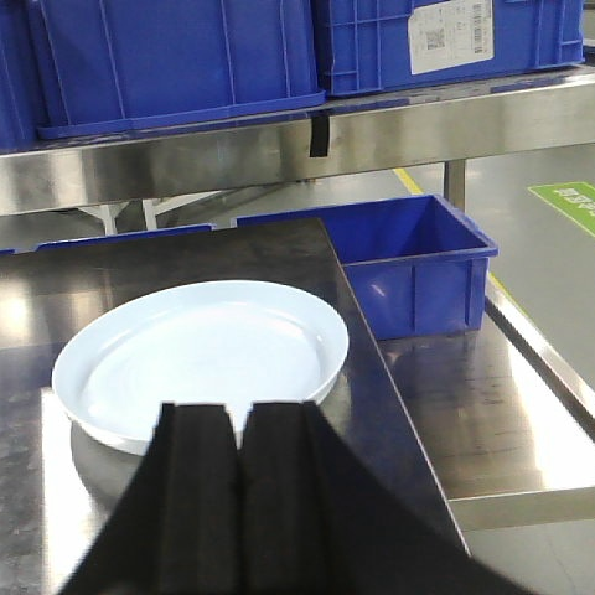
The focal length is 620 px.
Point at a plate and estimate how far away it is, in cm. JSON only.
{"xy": [234, 343], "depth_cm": 41.4}
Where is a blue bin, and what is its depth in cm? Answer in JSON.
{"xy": [128, 65], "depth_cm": 70.4}
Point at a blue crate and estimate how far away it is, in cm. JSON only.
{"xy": [365, 40], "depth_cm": 68.5}
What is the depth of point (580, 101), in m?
0.54
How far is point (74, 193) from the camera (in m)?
0.59
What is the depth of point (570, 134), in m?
0.55
